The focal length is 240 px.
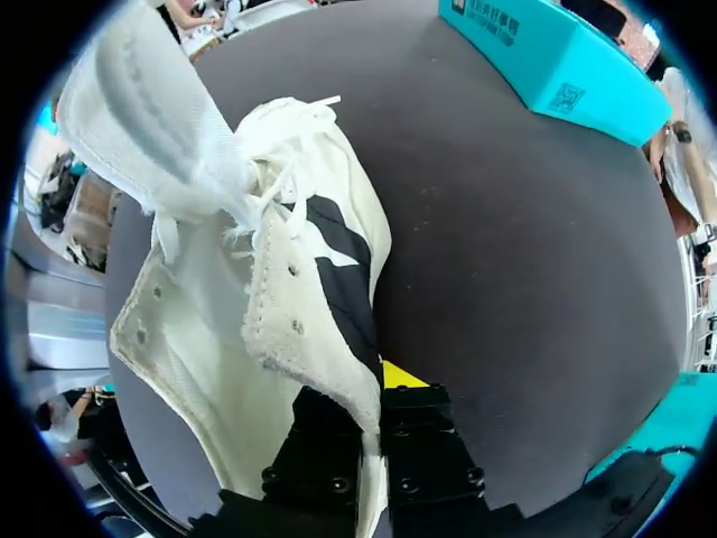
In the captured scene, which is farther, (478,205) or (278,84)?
(278,84)

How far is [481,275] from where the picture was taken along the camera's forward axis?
0.150m

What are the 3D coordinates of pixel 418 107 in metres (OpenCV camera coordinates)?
(0.042, -0.161, 0.180)

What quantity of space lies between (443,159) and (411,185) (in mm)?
38

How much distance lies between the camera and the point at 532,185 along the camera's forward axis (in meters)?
0.158

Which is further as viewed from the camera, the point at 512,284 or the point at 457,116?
the point at 457,116

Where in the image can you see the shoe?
(281, 291)

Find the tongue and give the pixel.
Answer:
(147,101)

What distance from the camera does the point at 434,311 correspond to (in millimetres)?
149

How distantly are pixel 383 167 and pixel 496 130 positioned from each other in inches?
4.77

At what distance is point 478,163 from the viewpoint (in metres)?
0.165

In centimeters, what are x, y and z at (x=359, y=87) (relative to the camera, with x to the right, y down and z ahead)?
(-1.6, -19.9, 19.2)

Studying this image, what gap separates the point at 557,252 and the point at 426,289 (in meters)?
0.117

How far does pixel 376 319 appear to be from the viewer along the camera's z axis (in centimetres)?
15.2

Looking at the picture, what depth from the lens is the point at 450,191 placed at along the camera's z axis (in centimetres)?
16.2

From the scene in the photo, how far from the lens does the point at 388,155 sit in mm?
172

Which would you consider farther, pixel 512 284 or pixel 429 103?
pixel 429 103

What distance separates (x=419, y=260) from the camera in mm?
156

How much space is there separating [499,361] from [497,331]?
0.071ft
